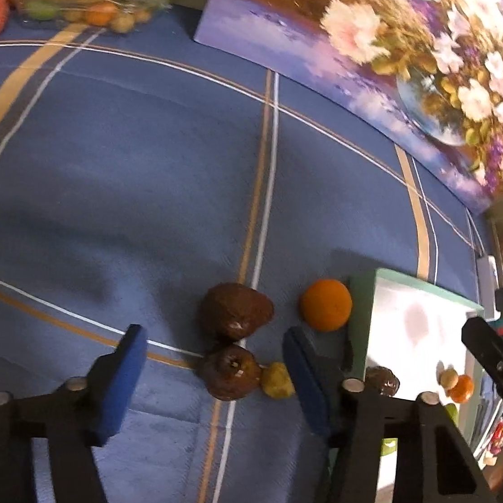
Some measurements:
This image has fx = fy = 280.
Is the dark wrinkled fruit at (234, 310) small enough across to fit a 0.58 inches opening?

No.

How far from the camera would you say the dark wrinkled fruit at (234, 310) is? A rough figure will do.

6 inches from the camera.

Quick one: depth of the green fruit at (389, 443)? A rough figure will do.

Depth: 6 inches.

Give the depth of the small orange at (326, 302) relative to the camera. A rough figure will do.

Roughly 7 inches from the viewpoint.

